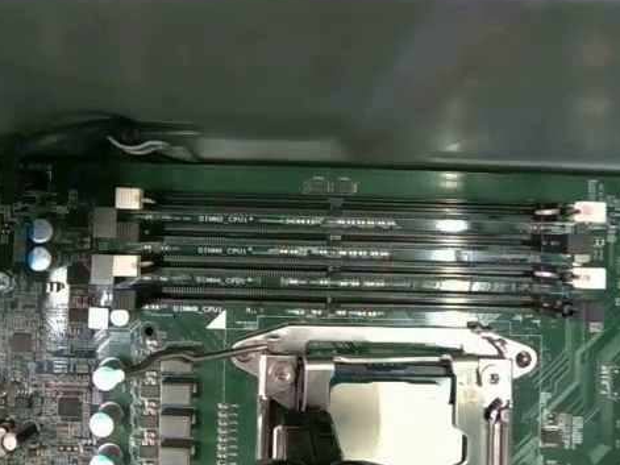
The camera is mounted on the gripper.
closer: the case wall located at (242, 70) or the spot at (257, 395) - the case wall located at (242, 70)
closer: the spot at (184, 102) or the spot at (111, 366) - the spot at (184, 102)
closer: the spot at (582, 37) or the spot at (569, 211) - the spot at (582, 37)
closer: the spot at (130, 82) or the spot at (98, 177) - the spot at (130, 82)
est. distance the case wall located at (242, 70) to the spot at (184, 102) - 2.6 cm
